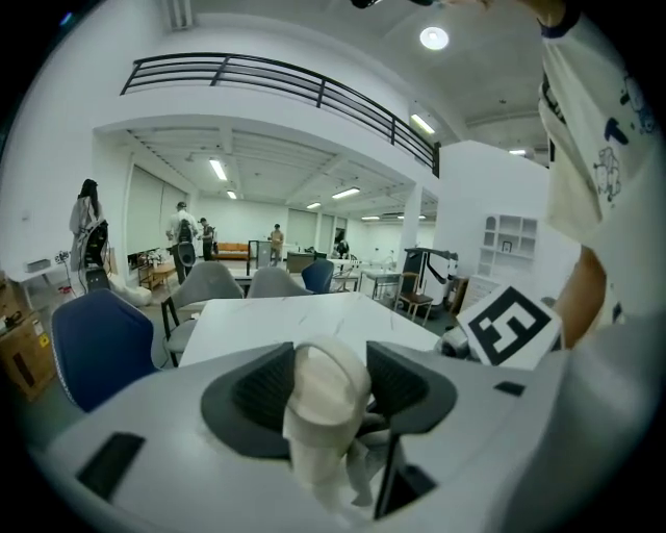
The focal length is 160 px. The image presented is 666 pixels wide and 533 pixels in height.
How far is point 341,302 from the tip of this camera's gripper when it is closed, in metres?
0.558

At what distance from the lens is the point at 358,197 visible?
472.5 cm

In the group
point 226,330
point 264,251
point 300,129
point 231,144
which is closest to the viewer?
point 226,330

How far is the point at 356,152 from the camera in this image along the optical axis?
1983 millimetres

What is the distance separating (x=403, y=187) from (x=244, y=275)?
381.8 centimetres

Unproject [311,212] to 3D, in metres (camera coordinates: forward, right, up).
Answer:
(5.607, -0.693, 1.986)

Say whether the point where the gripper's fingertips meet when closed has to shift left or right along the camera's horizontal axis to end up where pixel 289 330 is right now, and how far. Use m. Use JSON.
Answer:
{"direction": "left", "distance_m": 0.122}

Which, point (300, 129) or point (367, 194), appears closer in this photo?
point (300, 129)

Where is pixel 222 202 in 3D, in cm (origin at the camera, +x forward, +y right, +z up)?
(454.9, -372.1, 220.4)

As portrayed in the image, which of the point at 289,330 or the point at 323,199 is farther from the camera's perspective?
the point at 323,199

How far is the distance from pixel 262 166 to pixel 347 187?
2380mm

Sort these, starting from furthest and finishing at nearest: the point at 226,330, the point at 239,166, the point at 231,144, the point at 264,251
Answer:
1. the point at 264,251
2. the point at 239,166
3. the point at 231,144
4. the point at 226,330

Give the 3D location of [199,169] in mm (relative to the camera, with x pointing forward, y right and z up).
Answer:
(2873, -3304, 2457)

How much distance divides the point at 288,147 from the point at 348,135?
1124 mm

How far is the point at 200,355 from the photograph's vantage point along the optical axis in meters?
0.256

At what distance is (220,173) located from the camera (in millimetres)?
2633

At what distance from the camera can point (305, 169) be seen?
3.127m

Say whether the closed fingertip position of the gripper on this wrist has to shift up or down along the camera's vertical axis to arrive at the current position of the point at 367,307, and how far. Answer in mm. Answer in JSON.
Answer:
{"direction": "down", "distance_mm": 119}

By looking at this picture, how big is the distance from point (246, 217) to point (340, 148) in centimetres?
437.0

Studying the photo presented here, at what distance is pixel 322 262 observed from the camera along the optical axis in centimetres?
143.8

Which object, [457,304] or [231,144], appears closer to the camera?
[231,144]

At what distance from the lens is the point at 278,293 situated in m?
1.024

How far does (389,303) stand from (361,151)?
2718 mm

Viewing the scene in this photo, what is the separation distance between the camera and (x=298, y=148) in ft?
7.693

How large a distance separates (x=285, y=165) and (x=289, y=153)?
1.481 feet

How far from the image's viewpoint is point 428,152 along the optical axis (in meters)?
2.875

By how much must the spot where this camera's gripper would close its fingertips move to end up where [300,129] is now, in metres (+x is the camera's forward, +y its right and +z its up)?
(1.435, -0.378, 1.737)
